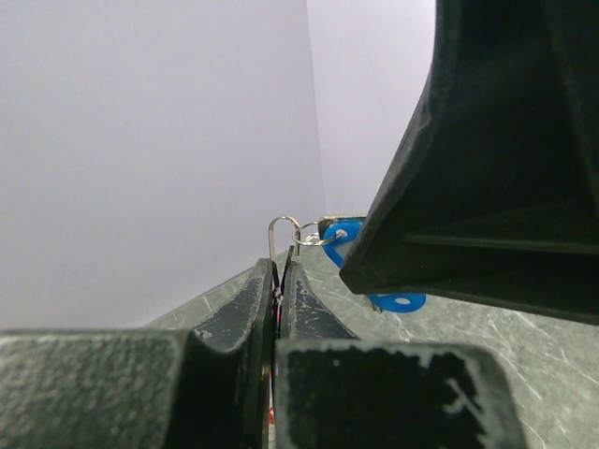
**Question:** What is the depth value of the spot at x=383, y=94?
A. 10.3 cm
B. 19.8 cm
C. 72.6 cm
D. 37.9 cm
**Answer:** C

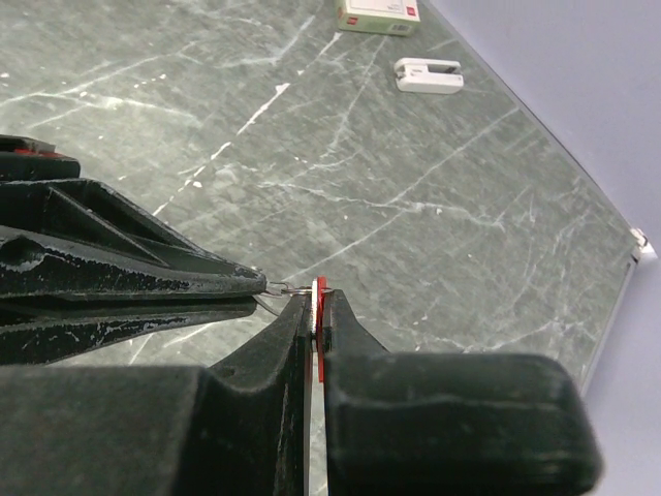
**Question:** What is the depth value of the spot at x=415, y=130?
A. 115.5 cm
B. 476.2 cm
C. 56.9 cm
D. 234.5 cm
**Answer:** C

